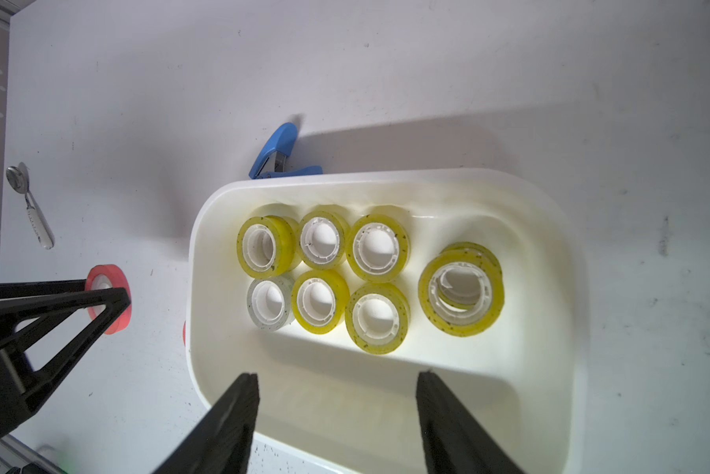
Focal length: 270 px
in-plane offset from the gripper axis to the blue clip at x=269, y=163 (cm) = left by 6.1 and up by 3.4
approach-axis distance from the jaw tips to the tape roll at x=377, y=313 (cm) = 10.7
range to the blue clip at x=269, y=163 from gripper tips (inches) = 7.6
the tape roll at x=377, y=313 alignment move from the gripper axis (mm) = right by 35 and down by 64
